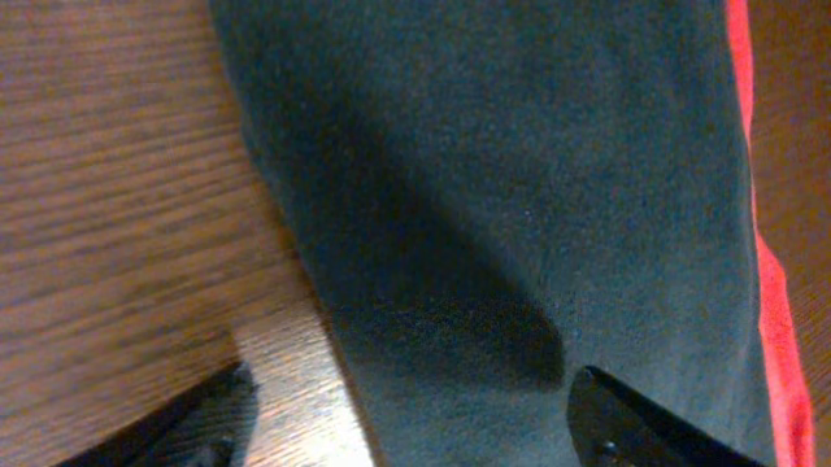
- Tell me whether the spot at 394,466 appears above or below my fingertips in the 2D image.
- Below
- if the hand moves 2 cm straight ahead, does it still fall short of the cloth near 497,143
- Yes
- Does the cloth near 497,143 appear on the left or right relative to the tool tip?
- Right
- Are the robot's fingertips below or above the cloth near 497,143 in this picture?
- Below
